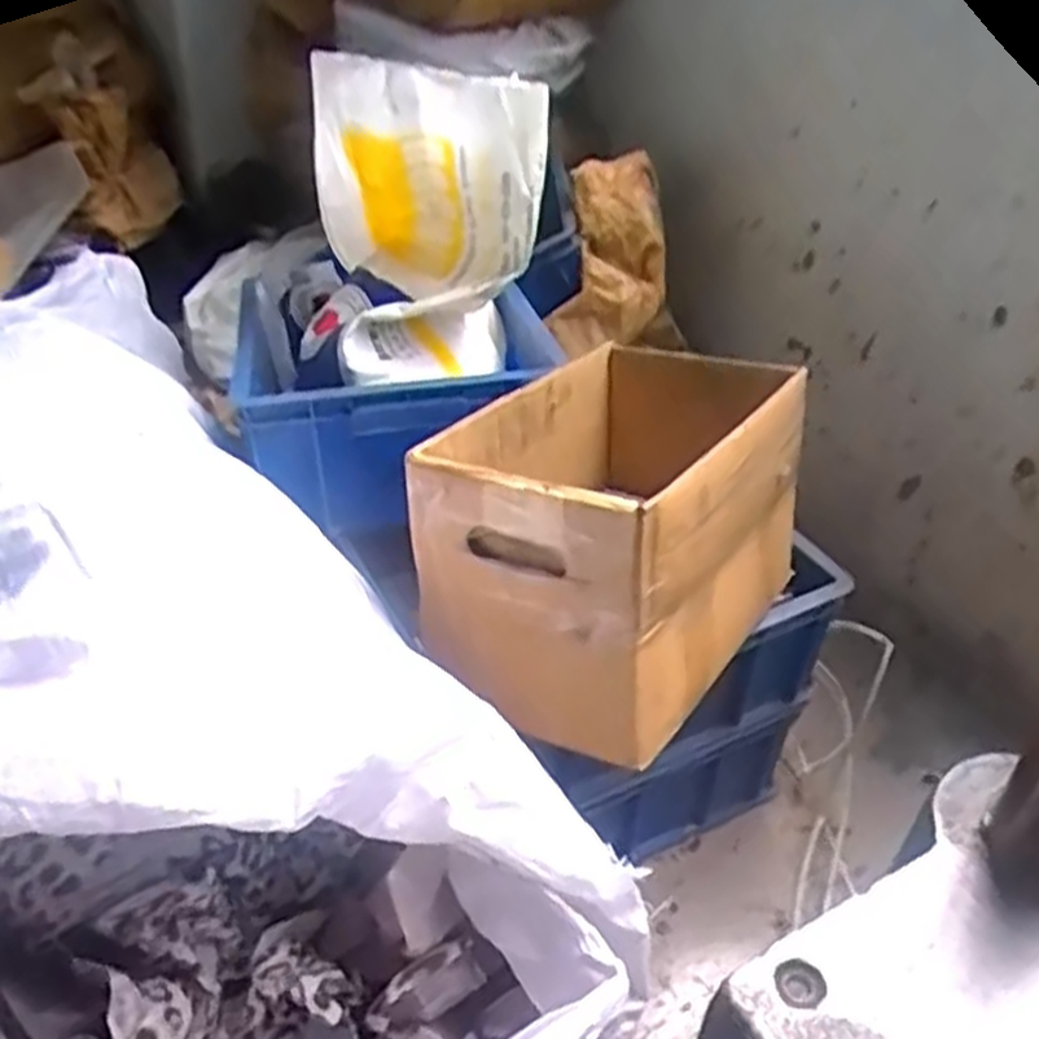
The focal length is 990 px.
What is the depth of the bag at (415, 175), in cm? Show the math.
Edges: (426, 65), (426, 299)
Actual size ≈ 22.0 cm
Size in the image = 299 − 65 = 234 px
Depth = focal length × actual size ÷ size in the image = 990 × 22.0 ÷ 234 = 93.1 cm
